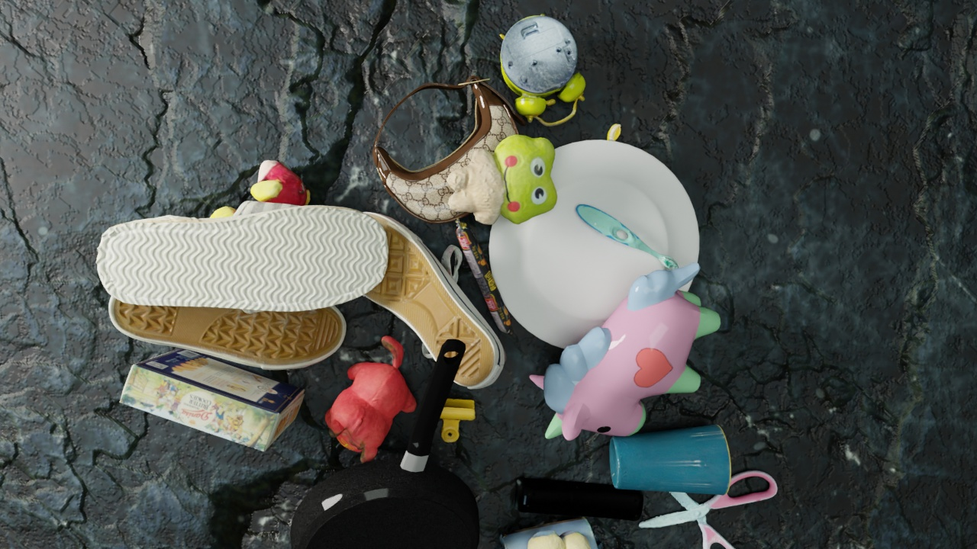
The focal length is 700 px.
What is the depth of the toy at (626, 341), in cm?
75.7
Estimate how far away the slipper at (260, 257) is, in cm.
69.8
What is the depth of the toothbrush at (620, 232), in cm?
77.2
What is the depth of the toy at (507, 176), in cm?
71.9
